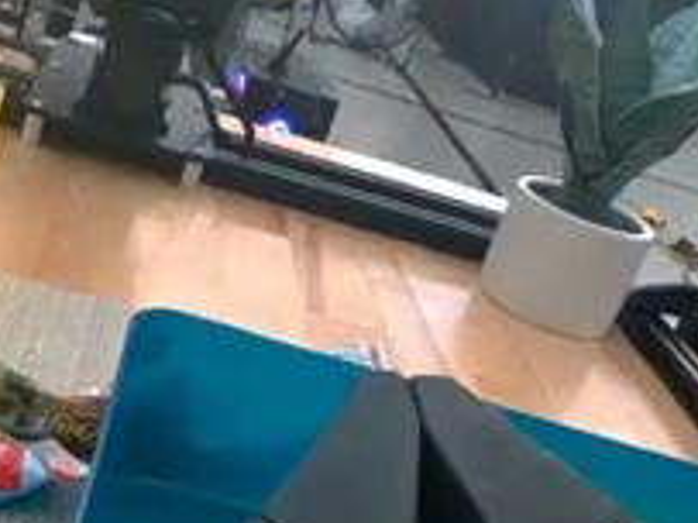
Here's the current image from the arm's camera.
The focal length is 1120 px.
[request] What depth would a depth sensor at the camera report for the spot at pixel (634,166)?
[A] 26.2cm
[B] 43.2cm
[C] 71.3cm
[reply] C
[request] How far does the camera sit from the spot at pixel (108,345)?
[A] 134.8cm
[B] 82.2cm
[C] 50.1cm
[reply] C
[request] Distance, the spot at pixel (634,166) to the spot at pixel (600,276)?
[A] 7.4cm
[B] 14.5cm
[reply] A
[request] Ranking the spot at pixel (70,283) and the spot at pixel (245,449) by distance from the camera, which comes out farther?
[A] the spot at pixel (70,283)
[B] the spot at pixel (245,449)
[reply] A
